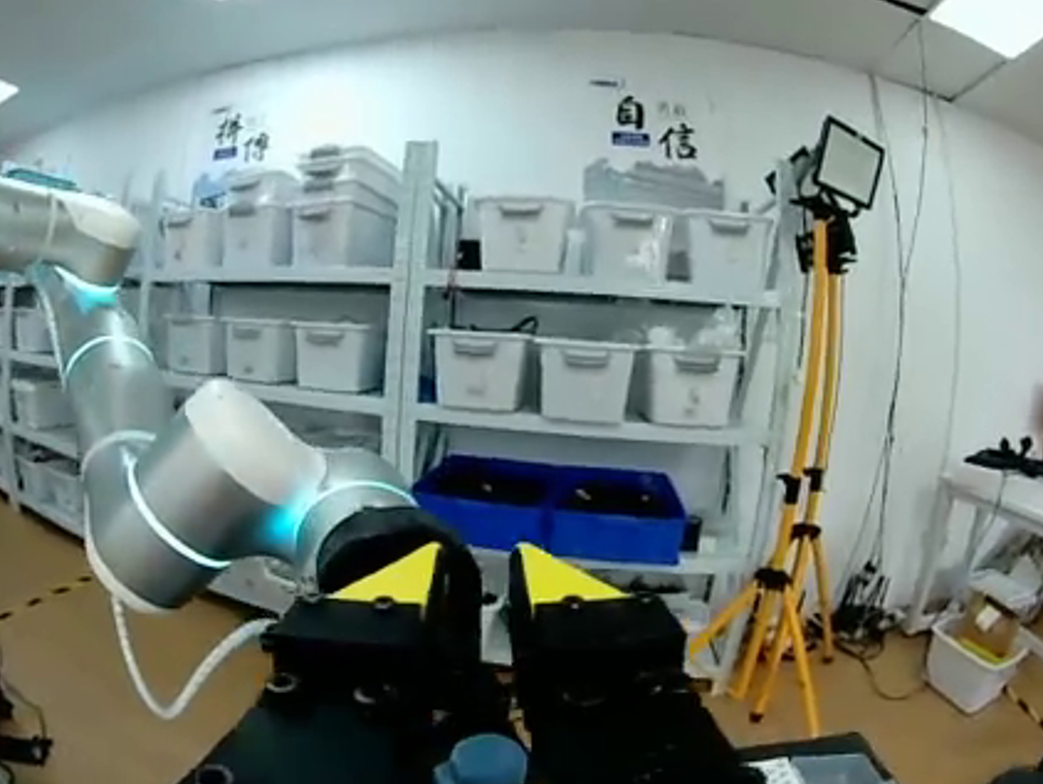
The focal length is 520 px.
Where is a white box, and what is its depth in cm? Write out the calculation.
Position in the image: (584, 387)
Opposite edges: (542, 379), (629, 383)
Size in the image = √((629 - 542)² + (383 - 379)²) = 87 px
Real size ≈ 24.5 cm
Distance = focal length · real size / size in the image = 520 · 24.5 / 87 = 146.4 cm
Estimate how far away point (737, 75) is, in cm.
189.0
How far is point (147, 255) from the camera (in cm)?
181.8
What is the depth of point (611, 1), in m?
1.783
